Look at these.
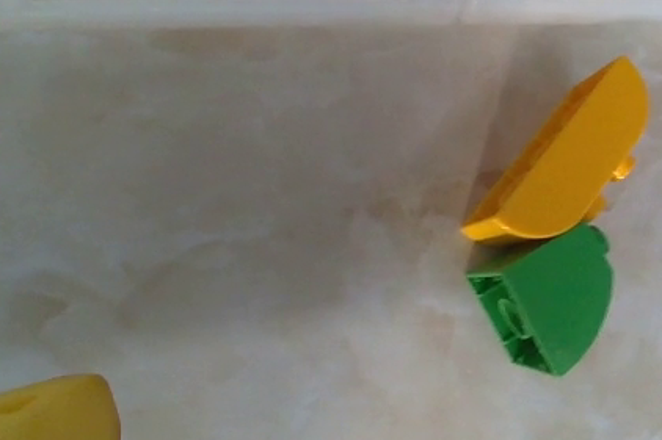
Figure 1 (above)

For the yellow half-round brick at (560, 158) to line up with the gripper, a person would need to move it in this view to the left.
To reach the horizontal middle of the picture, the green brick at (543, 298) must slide left.
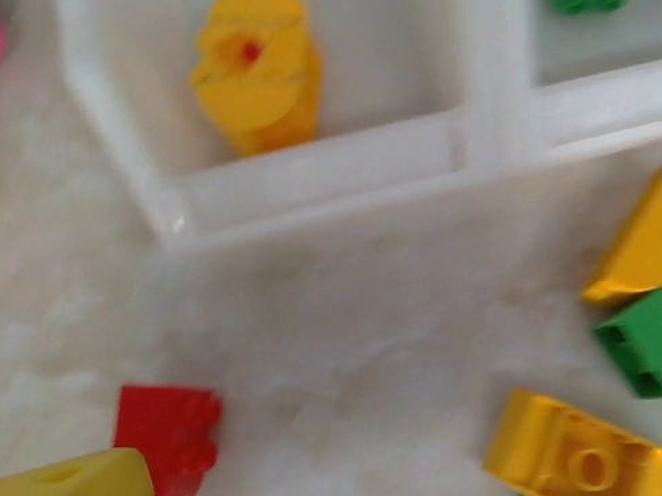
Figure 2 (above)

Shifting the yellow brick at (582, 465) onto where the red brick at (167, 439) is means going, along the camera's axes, 135 mm left, 9 mm up and 3 mm back.
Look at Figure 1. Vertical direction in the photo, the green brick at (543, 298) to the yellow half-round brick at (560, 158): up.
